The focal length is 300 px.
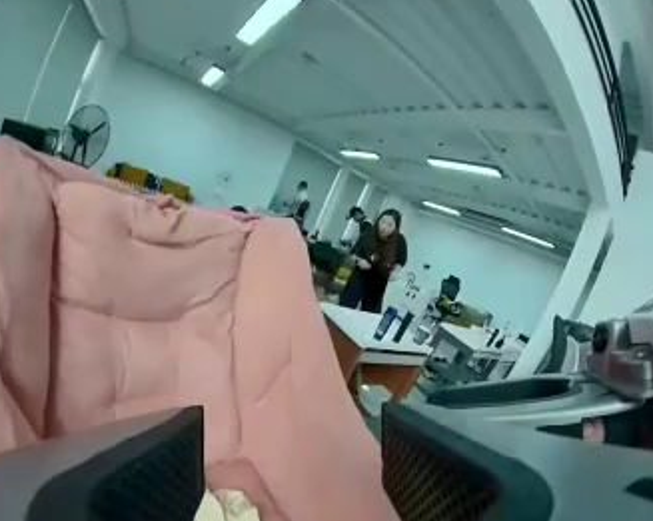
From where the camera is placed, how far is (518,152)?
11.354 feet

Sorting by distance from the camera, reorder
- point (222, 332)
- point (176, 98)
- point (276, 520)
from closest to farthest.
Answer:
point (276, 520), point (222, 332), point (176, 98)

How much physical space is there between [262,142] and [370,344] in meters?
4.705

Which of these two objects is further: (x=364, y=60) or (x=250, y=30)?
(x=364, y=60)

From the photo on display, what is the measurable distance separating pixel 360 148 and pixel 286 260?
4.726 metres

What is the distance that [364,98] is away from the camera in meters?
3.917

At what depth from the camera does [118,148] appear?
418.5 centimetres

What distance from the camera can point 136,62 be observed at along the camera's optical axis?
12.886 feet

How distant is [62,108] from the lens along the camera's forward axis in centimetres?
302.4

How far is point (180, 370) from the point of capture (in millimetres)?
518

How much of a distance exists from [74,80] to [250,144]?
3.025 m

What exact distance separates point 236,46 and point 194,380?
4.400m

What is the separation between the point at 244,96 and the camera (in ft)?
15.435

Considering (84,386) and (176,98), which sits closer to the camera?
(84,386)

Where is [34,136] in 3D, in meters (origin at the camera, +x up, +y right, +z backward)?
(1.014, -2.304, -1.679)

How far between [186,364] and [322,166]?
490.9 centimetres

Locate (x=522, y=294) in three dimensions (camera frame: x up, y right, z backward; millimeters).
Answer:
(-612, 3582, -5098)

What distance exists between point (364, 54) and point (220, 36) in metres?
2.000

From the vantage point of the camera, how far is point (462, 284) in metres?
5.776

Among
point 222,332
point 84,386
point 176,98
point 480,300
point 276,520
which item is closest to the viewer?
point 84,386

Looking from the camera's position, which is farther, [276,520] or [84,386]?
[276,520]

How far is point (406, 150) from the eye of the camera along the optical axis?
4715 millimetres

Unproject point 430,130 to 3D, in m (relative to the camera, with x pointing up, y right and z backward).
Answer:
(1.866, 1.524, -4.123)
